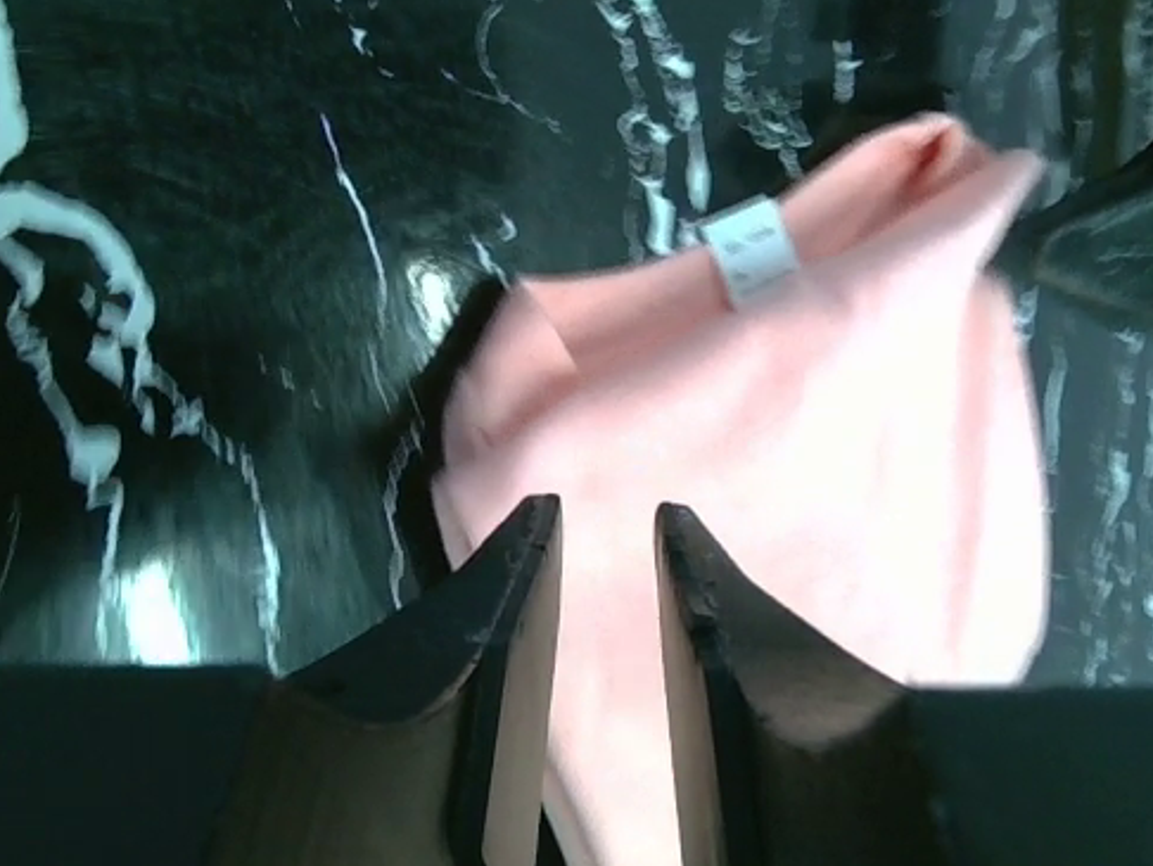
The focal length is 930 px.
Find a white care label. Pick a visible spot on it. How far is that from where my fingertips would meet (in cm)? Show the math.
Where the fingertips would meet: at (606, 518), depth ≈ 14.9 cm
White care label: at (748, 240), depth ≈ 23.8 cm
Forward = object depth - fingertip depth = 23.8 - 14.9 = 8.9 cm
Right of the fingertips ≈ 3.5 cm
Down from the fingertips ≈ -6.0 cm
Distance = √(forward² + right² + down²) = √(8.9² + 3.5² + (-6.0)²) = 11.3 cm
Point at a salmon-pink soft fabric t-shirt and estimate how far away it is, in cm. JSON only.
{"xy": [843, 423], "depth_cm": 24.2}
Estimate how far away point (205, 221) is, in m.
0.150
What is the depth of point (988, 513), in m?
0.311
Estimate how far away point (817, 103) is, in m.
0.256
